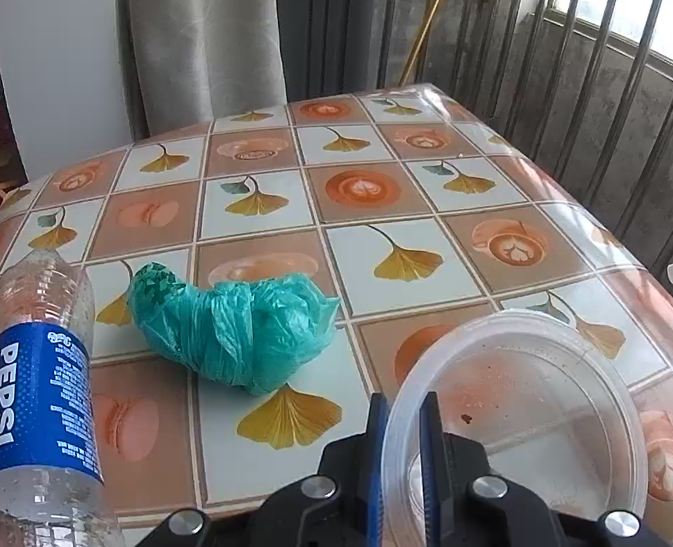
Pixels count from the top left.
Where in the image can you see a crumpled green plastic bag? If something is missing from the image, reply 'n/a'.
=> (237, 332)
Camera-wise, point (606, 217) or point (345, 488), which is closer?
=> point (345, 488)
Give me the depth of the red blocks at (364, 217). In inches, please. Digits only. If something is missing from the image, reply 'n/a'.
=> n/a
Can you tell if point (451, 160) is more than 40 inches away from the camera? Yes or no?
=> No
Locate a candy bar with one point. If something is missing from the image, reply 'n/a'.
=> n/a
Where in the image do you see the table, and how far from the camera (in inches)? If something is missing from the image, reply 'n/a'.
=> (334, 207), 14 inches
